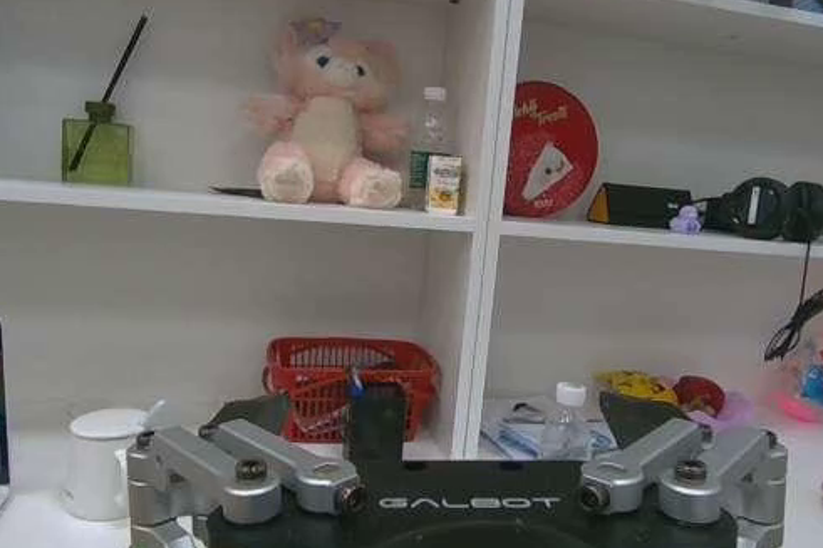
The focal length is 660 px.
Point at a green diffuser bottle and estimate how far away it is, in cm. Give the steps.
Location: (96, 143)
Endpoints: (62, 143), (131, 143)
Apparent size = 131 - 62 = 69 px
Actual size ~ 9.4 cm
Depth = focal length * actual size / apparent size = 660 * 9.4 / 69 = 89.9 cm
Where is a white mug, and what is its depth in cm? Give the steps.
Location: (99, 433)
Endpoints: (96, 519), (110, 410)
Apparent size = sqrt((110 - 96)**2 + (519 - 410)**2) = 110 px
Actual size ~ 11.5 cm
Depth = focal length * actual size / apparent size = 660 * 11.5 / 110 = 69.0 cm
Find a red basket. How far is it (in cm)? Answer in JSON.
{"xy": [297, 374], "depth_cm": 90.7}
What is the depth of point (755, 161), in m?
1.240
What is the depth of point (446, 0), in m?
1.016
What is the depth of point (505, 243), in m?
1.140
